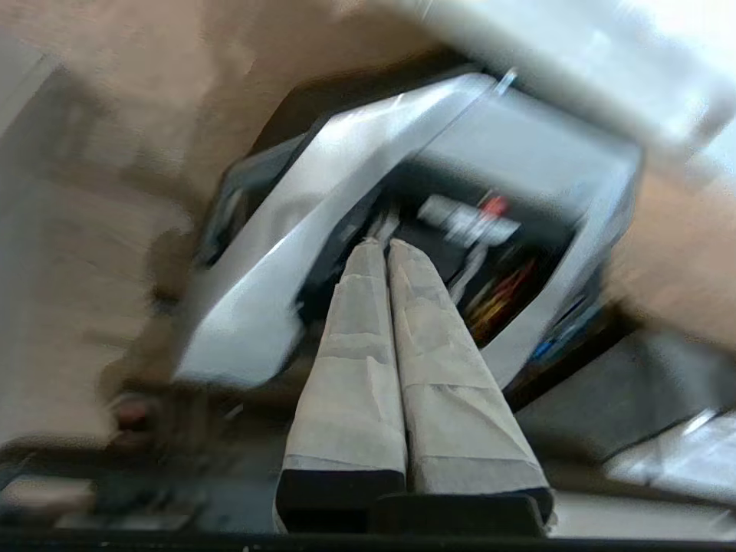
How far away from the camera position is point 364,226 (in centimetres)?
59.3

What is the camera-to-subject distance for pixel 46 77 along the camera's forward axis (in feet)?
2.078

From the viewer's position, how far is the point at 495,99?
503mm

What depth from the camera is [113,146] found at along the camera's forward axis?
2.404 feet

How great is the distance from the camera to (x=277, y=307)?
0.664m

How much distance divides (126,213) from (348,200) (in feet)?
1.524

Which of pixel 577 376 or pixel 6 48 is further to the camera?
pixel 577 376

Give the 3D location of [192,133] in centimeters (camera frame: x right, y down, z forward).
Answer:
(-26.4, -21.4, 73.6)

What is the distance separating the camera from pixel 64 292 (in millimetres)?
927

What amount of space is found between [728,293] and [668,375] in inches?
13.85

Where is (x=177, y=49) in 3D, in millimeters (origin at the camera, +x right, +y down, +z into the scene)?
(-254, -301, 652)

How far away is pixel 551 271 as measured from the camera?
691 millimetres

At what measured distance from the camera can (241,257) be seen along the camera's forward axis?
61.5 cm

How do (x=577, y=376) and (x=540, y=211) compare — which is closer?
(x=540, y=211)

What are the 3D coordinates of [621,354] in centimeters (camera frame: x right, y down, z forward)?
(54.6, 17.1, 110.8)

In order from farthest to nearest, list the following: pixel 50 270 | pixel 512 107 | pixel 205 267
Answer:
pixel 50 270 > pixel 205 267 > pixel 512 107

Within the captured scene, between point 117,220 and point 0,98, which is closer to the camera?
point 0,98

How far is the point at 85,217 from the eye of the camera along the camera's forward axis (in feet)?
2.673

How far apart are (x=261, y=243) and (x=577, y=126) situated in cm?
37.3

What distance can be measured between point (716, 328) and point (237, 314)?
4.092ft

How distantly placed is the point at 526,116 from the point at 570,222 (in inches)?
6.88

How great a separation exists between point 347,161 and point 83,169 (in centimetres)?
47.7

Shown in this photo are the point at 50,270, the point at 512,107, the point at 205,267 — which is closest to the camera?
the point at 512,107
